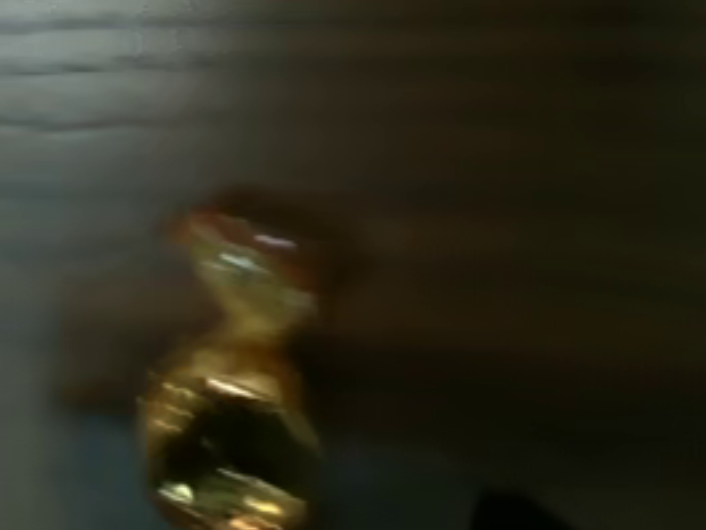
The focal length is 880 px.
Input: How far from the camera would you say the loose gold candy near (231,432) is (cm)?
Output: 10.6 centimetres
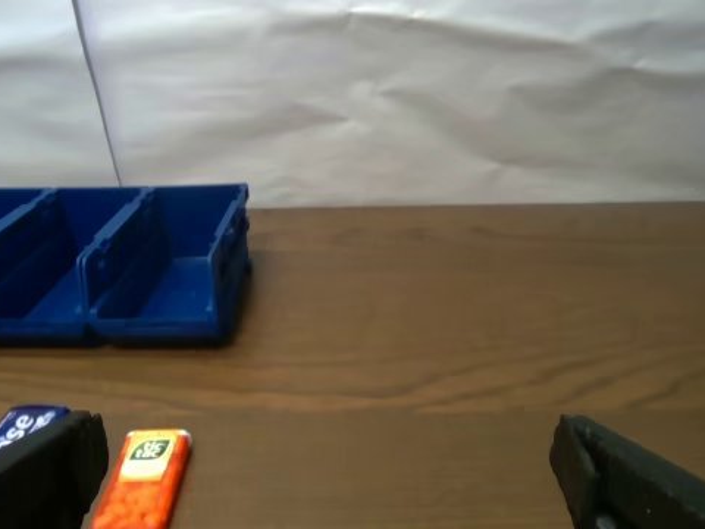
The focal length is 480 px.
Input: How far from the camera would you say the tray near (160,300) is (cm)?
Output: 42.8 centimetres
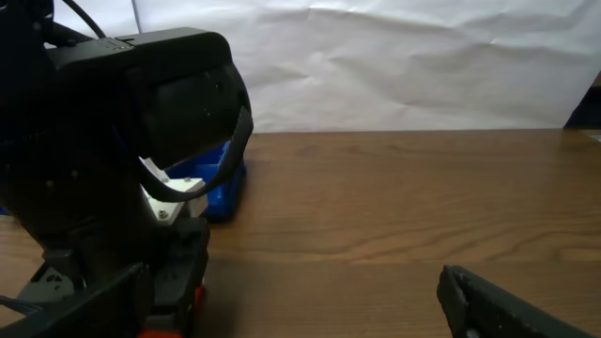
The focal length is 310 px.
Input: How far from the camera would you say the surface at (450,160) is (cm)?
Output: 50.2 centimetres
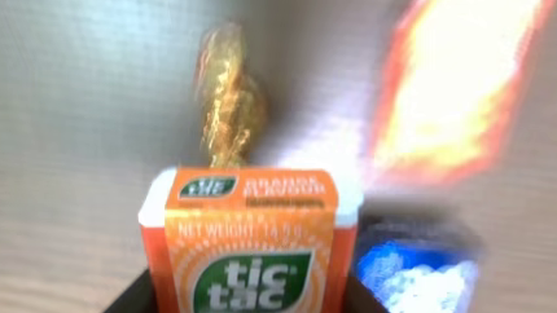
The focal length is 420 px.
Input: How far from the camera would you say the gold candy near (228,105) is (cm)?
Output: 13.2 centimetres
